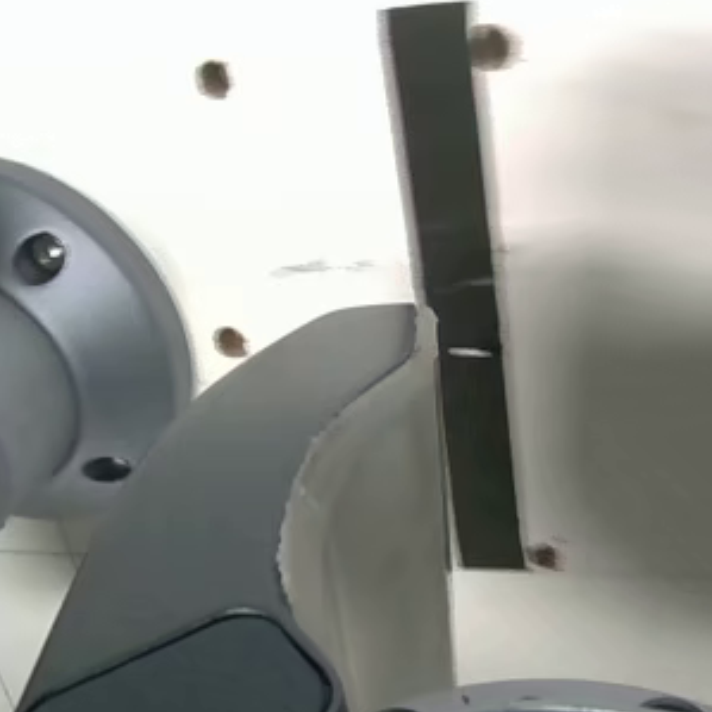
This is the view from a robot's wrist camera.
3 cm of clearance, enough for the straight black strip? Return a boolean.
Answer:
true
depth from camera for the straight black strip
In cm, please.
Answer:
22.5 cm
